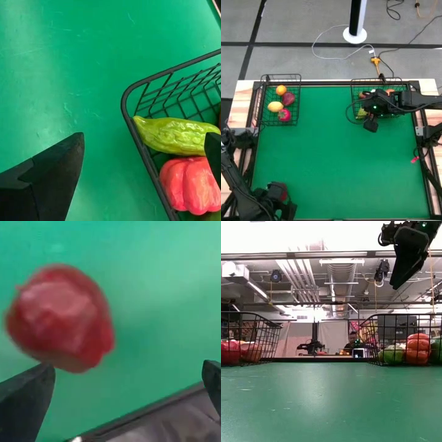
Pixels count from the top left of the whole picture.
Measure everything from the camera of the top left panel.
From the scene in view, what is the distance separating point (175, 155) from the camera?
0.292 m

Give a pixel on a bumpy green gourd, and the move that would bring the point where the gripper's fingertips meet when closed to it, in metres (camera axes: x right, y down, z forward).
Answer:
[174,135], offset (0.059, 0.013, 0.138)

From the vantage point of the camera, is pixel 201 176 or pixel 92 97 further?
pixel 92 97

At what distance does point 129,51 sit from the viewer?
0.322 metres

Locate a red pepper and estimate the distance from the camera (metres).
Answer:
(190,183), 0.218 metres

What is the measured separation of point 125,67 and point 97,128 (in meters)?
0.106

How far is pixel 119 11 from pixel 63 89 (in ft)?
0.529

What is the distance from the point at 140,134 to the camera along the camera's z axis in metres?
0.260

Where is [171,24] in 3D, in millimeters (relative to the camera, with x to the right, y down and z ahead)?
(106, -150, 337)

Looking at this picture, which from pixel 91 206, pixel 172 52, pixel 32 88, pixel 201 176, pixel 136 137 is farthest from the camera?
pixel 172 52

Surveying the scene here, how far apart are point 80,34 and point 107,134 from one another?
0.532ft

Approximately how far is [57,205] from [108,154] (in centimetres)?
21.3

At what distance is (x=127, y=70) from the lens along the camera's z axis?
31.5 cm

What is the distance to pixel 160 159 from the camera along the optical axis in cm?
29.2

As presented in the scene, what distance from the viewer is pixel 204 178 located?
8.56 inches

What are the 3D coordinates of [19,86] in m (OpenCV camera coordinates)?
(-0.129, -0.035, 0.299)

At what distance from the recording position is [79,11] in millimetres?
328

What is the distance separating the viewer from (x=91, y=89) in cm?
30.6

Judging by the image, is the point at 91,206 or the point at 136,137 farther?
the point at 91,206
